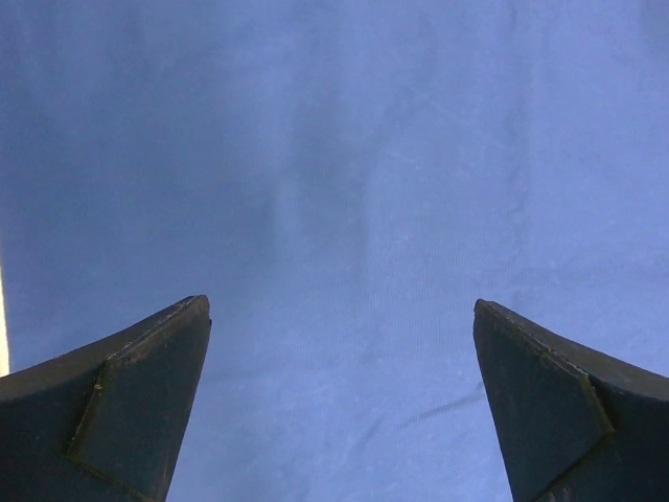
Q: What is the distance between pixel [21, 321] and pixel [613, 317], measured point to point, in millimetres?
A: 340
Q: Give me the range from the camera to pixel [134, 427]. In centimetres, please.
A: 9.9
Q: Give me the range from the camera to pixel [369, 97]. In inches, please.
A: 9.3
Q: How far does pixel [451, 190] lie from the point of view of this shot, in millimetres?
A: 249
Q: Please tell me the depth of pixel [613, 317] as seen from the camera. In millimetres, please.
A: 275
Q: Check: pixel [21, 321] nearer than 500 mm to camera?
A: Yes
